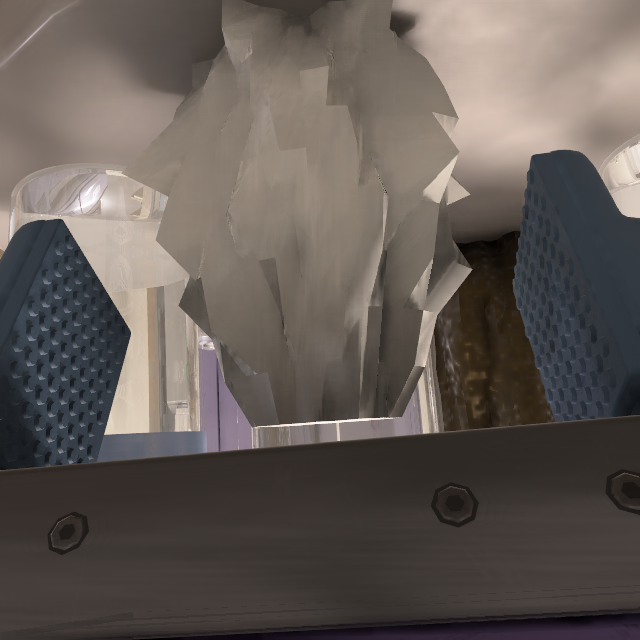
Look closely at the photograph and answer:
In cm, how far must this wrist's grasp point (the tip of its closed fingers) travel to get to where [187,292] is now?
3.1

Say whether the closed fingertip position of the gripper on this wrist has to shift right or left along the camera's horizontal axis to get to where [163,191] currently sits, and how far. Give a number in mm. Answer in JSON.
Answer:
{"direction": "left", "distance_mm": 31}

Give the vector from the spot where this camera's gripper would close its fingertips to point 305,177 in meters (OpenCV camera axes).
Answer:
(0.001, -0.014, -0.015)

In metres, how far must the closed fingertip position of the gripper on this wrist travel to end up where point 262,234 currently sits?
0.014

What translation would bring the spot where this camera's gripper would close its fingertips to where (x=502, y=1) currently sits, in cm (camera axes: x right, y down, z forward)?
(4.5, -5.7, 0.0)

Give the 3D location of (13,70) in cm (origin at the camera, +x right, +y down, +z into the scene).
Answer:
(-7.5, -6.1, 14.3)

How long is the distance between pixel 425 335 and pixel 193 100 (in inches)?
2.94

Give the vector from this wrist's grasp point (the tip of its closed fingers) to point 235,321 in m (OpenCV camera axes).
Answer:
(-0.014, 0.015, -0.009)

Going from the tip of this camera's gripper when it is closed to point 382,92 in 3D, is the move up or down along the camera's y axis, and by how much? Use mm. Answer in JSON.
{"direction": "up", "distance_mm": 33}

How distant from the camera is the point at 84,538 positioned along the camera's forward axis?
2.57 inches

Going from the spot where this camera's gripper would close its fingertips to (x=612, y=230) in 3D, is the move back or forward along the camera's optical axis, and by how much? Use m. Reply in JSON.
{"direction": "back", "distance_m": 0.037}

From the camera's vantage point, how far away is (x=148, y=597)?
0.196 ft

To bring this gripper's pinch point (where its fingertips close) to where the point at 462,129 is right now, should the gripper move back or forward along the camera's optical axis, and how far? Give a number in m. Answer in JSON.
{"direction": "forward", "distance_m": 0.054}

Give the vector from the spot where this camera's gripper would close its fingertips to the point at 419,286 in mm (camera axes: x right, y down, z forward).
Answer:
(25, 8, -10)

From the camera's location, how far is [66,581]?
0.062m

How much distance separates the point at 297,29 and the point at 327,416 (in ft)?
0.271

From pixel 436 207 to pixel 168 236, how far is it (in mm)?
56

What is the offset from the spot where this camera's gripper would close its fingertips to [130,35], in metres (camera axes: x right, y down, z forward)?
(-0.040, -0.051, 0.003)

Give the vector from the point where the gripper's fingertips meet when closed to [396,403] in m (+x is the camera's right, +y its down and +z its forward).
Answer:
(0.020, 0.032, -0.005)

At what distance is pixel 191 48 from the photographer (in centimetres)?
14.0
